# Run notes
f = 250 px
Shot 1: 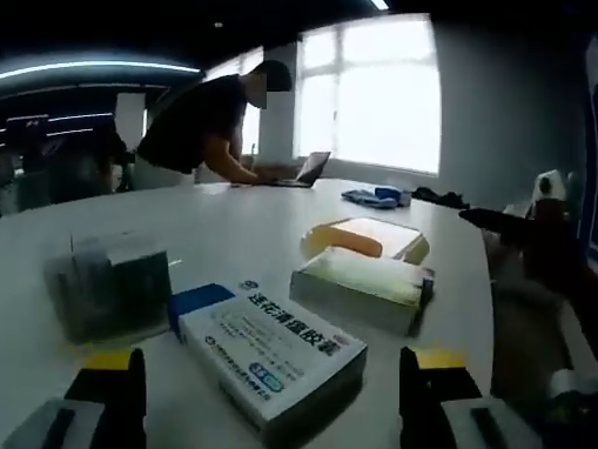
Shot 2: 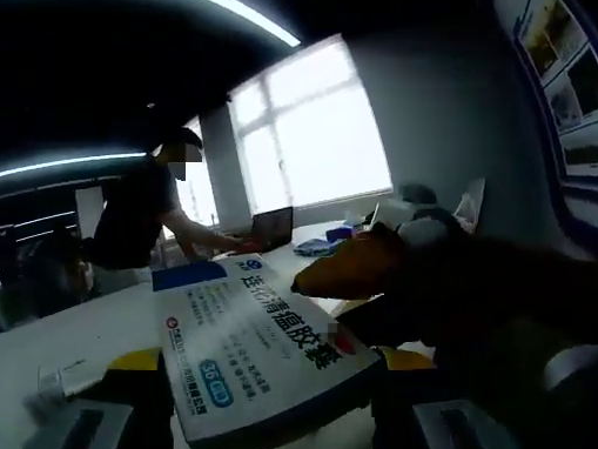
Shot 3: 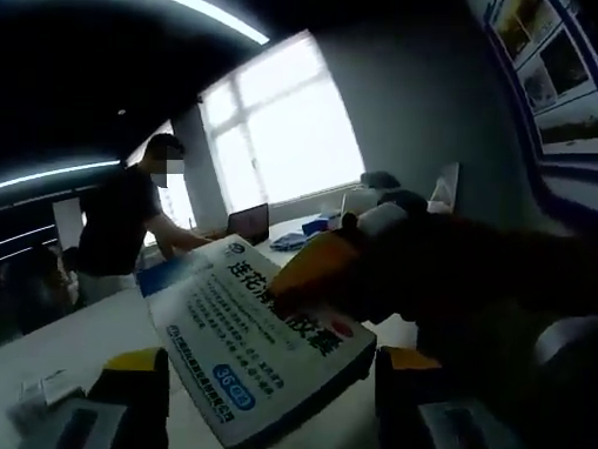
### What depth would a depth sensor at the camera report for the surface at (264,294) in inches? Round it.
about 4 inches

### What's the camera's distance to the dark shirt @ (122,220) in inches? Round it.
about 36 inches

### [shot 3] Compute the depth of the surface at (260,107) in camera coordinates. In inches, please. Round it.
about 105 inches

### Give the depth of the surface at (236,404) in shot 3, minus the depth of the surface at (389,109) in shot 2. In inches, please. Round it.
-81 inches

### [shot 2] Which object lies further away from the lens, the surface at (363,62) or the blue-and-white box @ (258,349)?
the surface at (363,62)

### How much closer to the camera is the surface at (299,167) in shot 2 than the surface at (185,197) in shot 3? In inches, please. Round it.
29 inches

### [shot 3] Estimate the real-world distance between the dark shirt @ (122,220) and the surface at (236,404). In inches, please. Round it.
about 46 inches

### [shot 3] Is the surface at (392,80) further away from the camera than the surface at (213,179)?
no

